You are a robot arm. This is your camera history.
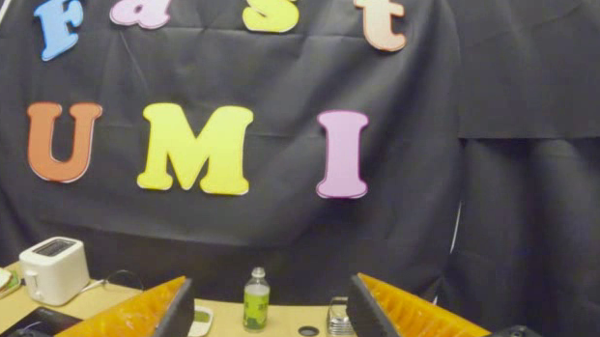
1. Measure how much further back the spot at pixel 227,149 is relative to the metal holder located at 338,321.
24.3 cm
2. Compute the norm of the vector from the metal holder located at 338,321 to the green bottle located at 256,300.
21.4 cm
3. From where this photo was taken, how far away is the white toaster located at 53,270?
55.8 cm
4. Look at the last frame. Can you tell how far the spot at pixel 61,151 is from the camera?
79.2 cm
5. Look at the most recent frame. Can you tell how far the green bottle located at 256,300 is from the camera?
66.3 cm
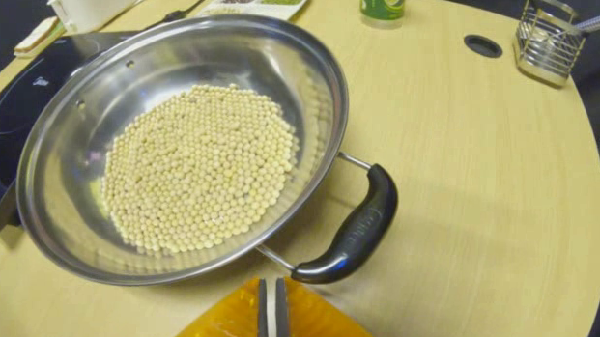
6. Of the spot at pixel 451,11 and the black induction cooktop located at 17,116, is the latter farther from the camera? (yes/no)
No
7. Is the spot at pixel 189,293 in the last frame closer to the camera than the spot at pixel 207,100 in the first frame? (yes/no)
Yes
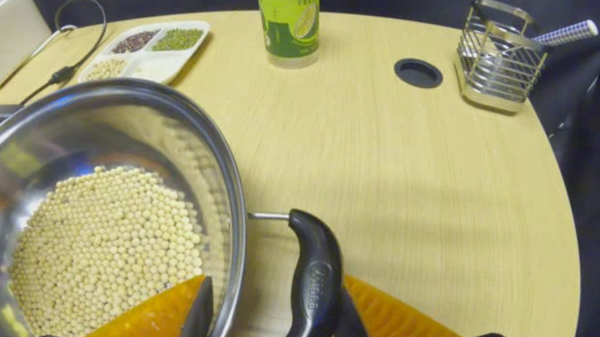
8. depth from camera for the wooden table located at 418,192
23.1 cm
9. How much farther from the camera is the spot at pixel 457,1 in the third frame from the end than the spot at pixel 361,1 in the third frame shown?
46.8 cm
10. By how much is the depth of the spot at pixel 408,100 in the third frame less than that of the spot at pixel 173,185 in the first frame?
60.2 cm
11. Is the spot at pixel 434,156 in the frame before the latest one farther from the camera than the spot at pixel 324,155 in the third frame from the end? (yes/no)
No
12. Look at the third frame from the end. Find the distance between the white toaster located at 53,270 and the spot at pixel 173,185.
47.1 cm
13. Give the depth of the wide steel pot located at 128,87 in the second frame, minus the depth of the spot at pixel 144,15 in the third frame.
-25.3 cm
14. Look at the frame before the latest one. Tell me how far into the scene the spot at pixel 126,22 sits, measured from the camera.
47.9 cm
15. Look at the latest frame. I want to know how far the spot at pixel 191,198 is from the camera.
20.9 cm
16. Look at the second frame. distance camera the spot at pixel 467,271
19.1 cm
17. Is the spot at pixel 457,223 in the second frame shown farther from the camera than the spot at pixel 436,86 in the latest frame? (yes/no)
No
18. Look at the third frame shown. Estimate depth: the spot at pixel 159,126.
20.2 cm
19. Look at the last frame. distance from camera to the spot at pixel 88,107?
20.2 cm
